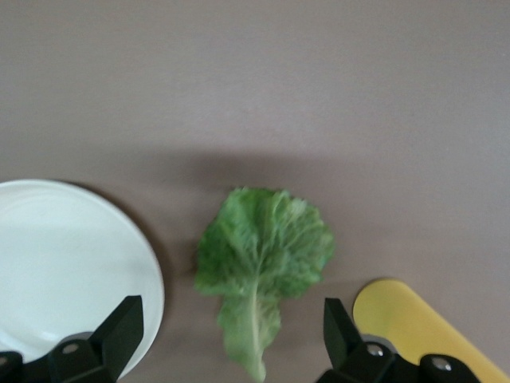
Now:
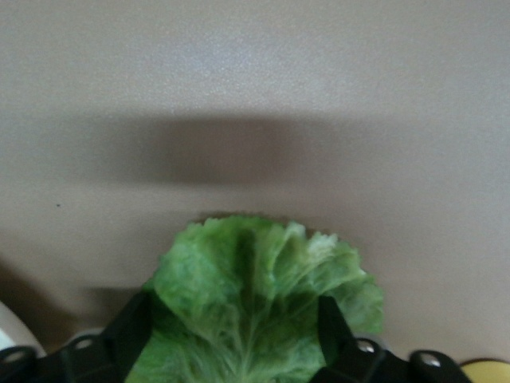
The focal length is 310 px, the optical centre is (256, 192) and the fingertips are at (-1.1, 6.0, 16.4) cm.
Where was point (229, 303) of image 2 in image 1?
[251, 232]
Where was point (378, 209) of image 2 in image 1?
[327, 189]
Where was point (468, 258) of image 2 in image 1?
[374, 218]
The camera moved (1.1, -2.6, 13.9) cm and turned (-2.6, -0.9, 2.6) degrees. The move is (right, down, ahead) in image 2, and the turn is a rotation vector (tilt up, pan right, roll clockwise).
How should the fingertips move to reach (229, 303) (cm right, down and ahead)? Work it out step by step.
In image 1: (251, 232)
Lens distortion: small
With the camera's turn undone = (251, 232) rotated by (2.6, 0.9, -2.6) degrees = (257, 218)
Parallax in y = 218 - 303 = -85 px
Pixels from centre = 218 - 192 = 26 px
Depth = (focal length * move down - pixels from centre * move ahead) / parallax = (310 * (-2.6) - 26 * 13.9) / (-85) = (-806 - 361.4) / (-85) = -1167.4 / (-85) = 13.7 cm
Right of the camera = (x - centre x) * depth / focal length = (229 - 256) * 13.7 / 310 = -1.2 cm
Down from the camera = (y - centre y) * depth / focal length = (303 - 192) * 13.7 / 310 = 4.9 cm
Offset = (right, down, depth) - fingertips = (-1.2, 4.9, 13.7) - (-1.1, 6.0, 16.4) = (-0.1, -1.1, -2.7) cm
Between the fingers? maybe
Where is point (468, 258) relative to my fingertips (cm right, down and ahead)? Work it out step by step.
In image 1: (374, 218)
Lens distortion: small
With the camera's turn undone = (374, 218) rotated by (2.6, 0.9, -2.6) degrees = (380, 198)
Parallax in x = 380 - 468 = -88 px
Pixels from centre = 380 - 256 = 124 px
Depth = (focal length * move right - pixels from centre * move ahead) / parallax = (310 * 1.1 - 124 * 13.9) / (-88) = (341 - 1723.6) / (-88) = -1382.6 / (-88) = 15.7 cm
Right of the camera ~ 10.9 cm
Down from the camera ~ 3.4 cm
Offset = (right, down, depth) - fingertips = (10.9, 3.4, 15.7) - (-1.1, 6.0, 16.4) = (12.0, -2.6, -0.7) cm
Between the fingers? no
